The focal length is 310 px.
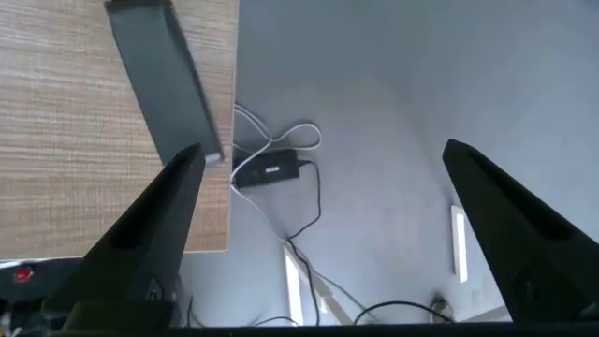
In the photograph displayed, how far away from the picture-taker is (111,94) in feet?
0.718

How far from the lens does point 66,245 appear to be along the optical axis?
22.1 centimetres

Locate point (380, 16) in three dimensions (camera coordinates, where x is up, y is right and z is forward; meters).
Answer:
(0.556, 0.304, 1.116)

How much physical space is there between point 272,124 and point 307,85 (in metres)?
0.185

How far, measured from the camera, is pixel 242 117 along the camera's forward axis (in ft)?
3.295

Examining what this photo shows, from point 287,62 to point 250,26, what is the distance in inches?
6.44

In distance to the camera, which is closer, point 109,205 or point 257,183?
point 109,205

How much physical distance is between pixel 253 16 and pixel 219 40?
857 millimetres

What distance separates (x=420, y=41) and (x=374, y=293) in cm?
99.3

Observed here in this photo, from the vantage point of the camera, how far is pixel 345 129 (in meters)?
1.109

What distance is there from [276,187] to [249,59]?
17.10 inches

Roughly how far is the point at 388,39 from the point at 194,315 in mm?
1179

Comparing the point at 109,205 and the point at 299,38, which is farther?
the point at 299,38

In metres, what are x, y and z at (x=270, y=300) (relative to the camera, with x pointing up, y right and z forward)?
(-0.463, -0.096, 1.057)

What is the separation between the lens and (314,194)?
3.570 feet

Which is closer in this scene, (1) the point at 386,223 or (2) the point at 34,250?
(2) the point at 34,250

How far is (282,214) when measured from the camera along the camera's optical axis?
105.5 centimetres

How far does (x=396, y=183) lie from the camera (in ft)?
3.890

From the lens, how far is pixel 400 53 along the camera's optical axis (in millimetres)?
1148

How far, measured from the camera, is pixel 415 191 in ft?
3.982

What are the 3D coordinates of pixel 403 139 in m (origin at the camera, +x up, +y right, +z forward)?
(0.107, 0.411, 1.181)
